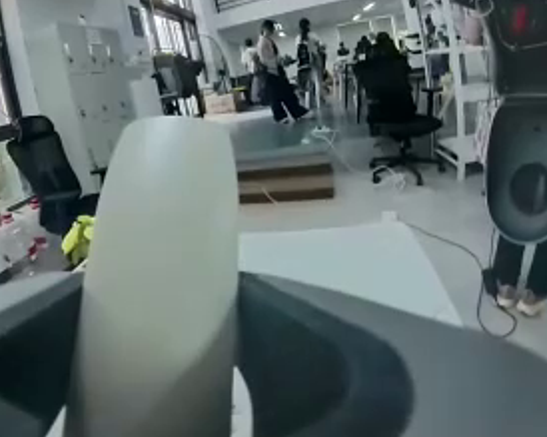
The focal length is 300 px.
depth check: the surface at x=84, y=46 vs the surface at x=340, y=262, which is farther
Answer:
the surface at x=84, y=46
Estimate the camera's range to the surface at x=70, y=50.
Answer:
1.72 meters
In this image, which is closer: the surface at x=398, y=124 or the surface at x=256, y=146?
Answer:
the surface at x=398, y=124
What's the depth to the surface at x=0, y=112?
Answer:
1.80 meters
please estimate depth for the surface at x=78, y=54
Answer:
1.81 meters
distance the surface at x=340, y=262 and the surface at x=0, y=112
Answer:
2.89 meters
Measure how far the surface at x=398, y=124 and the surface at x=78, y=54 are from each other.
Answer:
2.76 meters
